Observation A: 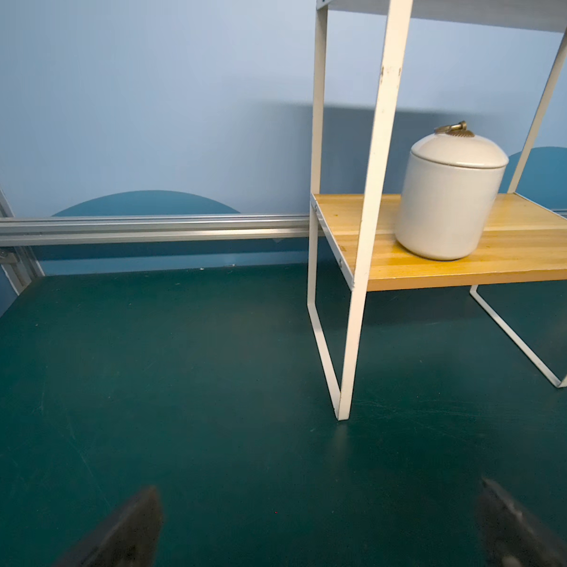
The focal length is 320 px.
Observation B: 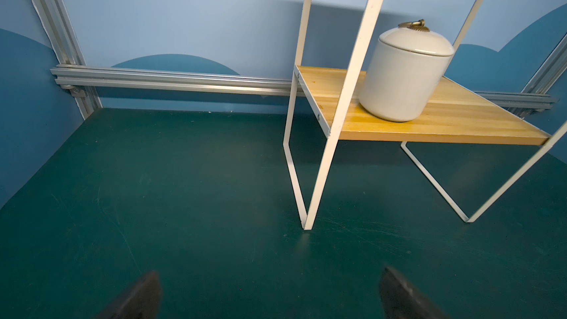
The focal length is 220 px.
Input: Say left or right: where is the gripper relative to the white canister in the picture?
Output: Left
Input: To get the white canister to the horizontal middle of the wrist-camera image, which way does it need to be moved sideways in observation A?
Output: Left
